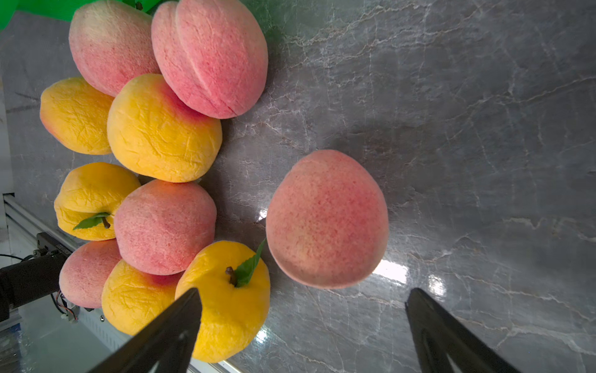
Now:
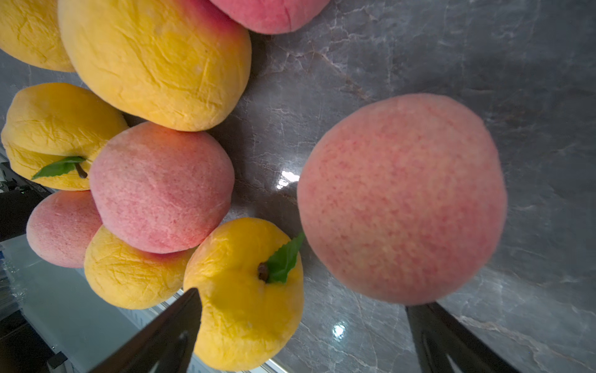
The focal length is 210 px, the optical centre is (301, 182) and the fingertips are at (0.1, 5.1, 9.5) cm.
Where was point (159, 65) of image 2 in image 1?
[160, 144]
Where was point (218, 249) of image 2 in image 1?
[198, 261]
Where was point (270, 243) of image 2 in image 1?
[239, 256]
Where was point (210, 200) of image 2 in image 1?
[195, 228]
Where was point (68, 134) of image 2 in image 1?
[100, 196]
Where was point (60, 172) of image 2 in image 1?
[91, 225]
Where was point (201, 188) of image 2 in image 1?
[188, 220]
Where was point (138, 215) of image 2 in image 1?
[144, 241]
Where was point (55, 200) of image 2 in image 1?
[84, 249]
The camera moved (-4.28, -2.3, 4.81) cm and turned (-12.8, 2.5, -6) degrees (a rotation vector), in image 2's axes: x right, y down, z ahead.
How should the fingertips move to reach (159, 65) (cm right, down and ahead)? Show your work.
In image 1: (160, 144)
Lens distortion: small, but non-square pixels can throw off triangulation
Estimated depth ≈ 8.7 cm
Right of the camera ≈ -6.0 cm
Down from the camera ≈ -4.5 cm
Offset = (right, down, depth) - fingertips = (-6.0, -4.5, 8.7) - (0.1, 5.1, 9.5) = (-6.1, -9.6, -0.8) cm
Would closing now pinch that exact spot? no
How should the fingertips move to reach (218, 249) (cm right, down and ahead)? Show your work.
In image 1: (198, 261)
Lens distortion: small
Corrected for the turn = (198, 261) rotated by (12.8, -2.5, 6) degrees = (187, 201)
Shift in y = 201 - 249 = -48 px
Pixels from centre = 201 - 182 = 19 px
Depth = (focal length * move down - pixels from centre * move ahead) / shift = (210 * (-2.3) - 19 * 4.81) / (-48) = (-483 - 91.39) / (-48) = -574.39 / (-48) = 12.0 cm
Right of the camera ≈ -4.8 cm
Down from the camera ≈ 3.6 cm
Offset = (right, down, depth) - fingertips = (-4.8, 3.6, 12.0) - (0.1, 5.1, 9.5) = (-4.9, -1.5, 2.5) cm
Would closing now pinch that exact spot? no
